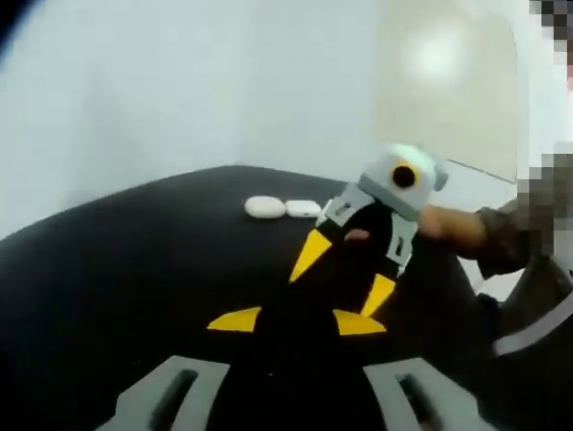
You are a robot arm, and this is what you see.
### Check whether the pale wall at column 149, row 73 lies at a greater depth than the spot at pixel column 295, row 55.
No.

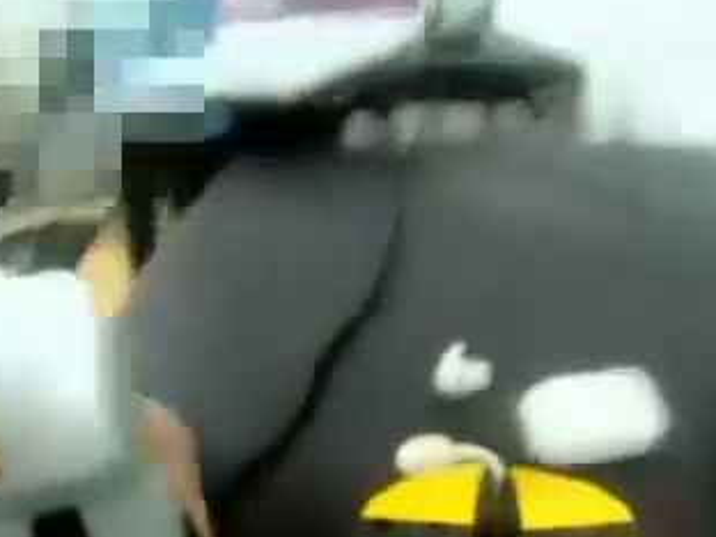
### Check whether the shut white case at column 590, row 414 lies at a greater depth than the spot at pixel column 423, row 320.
No.

